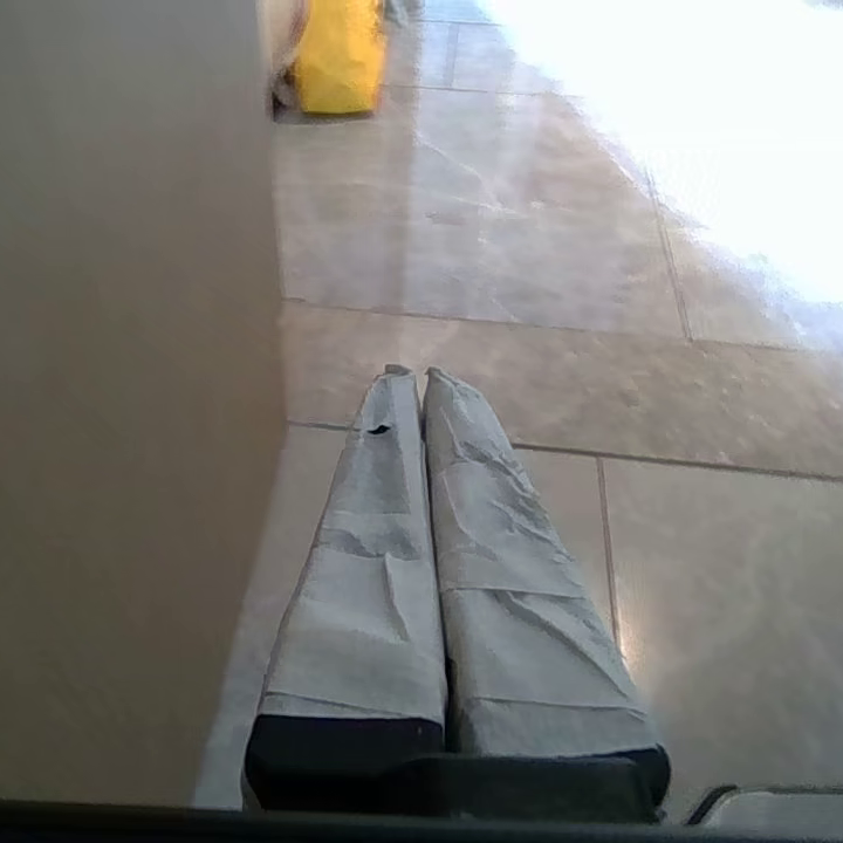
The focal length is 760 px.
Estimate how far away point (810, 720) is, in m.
0.754
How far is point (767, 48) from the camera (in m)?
1.910
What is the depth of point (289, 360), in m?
1.114
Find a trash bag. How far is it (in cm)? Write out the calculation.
Pixel: (342, 48)
Opposite edges: (296, 56), (384, 56)
Size in the image = 384 − 296 = 88 px
Physical size ≈ 18.5 cm
Depth = focal length × physical size ÷ size in the image = 760 × 18.5 ÷ 88 = 159.8 cm
